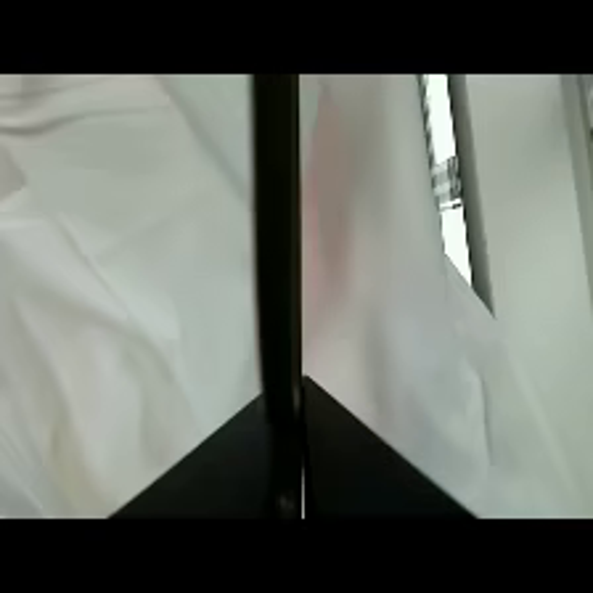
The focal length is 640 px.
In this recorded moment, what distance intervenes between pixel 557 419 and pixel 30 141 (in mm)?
296

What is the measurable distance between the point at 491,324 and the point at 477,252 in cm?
3.8

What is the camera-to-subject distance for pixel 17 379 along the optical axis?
0.894 feet

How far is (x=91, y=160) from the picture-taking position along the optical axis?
0.287 m

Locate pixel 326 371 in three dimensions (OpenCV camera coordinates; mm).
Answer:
(24, 31, 307)

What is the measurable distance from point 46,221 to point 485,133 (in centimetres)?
22.7

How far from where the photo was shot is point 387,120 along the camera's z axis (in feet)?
1.035

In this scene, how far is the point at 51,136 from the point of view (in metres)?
0.283

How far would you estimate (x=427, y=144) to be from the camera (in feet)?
1.073

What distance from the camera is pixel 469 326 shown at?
0.328 metres

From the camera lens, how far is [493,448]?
32.8cm

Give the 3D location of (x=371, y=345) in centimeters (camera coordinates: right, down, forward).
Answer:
(4.7, 1.9, 31.2)

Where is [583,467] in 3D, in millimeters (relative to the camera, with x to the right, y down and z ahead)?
(165, 86, 341)

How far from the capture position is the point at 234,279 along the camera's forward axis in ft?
0.964

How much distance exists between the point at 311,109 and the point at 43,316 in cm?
15.7

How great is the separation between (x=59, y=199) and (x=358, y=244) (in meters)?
0.141

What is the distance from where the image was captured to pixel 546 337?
0.340 m

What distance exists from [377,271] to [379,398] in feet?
0.205
